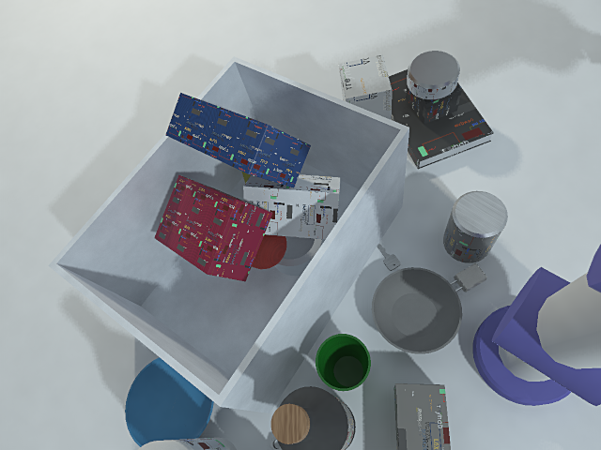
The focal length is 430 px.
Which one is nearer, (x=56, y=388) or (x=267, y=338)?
(x=267, y=338)

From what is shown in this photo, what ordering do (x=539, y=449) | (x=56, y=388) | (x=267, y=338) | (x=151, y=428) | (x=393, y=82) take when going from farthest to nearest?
(x=393, y=82)
(x=56, y=388)
(x=151, y=428)
(x=539, y=449)
(x=267, y=338)

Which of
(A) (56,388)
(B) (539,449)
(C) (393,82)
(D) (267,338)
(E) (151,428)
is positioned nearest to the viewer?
(D) (267,338)

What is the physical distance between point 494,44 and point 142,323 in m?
0.83

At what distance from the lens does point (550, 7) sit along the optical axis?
87.9 centimetres

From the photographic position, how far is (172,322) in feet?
2.37

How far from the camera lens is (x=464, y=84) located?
32.77 inches

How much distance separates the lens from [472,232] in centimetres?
58.9

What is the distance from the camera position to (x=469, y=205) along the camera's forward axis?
606 mm

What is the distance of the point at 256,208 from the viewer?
22.10 inches

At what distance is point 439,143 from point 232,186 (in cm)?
38.6

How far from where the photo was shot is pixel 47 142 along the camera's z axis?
96.1 centimetres

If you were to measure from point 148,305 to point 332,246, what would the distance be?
0.40 metres

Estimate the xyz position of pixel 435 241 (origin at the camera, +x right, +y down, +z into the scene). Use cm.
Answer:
(22.3, 2.7, 70.7)

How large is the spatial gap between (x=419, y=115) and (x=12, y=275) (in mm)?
829

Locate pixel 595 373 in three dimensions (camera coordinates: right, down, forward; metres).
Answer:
(0.287, 0.145, 0.414)

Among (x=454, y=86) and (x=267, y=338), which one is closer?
(x=267, y=338)

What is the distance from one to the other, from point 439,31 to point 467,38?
0.06 meters

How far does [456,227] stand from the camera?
60.4cm

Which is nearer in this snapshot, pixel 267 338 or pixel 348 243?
pixel 267 338

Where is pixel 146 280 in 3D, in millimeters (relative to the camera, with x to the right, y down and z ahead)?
(-261, 95, 726)

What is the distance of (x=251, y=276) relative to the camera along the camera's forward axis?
0.73 meters

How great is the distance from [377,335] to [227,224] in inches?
11.73
